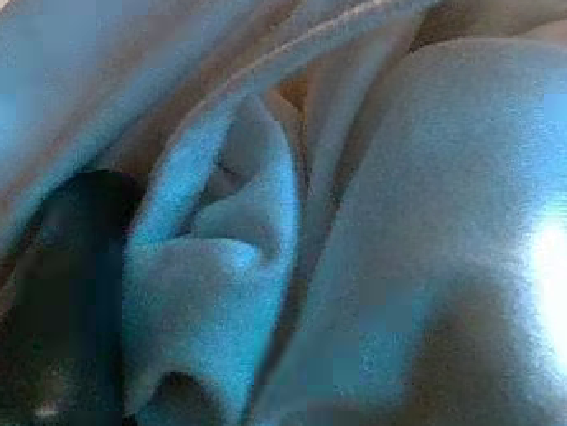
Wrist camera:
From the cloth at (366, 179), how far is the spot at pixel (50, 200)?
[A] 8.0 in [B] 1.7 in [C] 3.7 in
[B] 1.7 in

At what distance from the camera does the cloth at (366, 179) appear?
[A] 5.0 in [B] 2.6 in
[B] 2.6 in

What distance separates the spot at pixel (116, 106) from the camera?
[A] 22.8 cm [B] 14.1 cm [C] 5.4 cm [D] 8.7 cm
[D] 8.7 cm

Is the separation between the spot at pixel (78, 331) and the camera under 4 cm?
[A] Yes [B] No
[B] No

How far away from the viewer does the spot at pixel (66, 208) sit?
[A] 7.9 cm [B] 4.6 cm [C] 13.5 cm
[A] 7.9 cm

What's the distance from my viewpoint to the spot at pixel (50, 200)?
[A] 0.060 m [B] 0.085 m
[B] 0.085 m

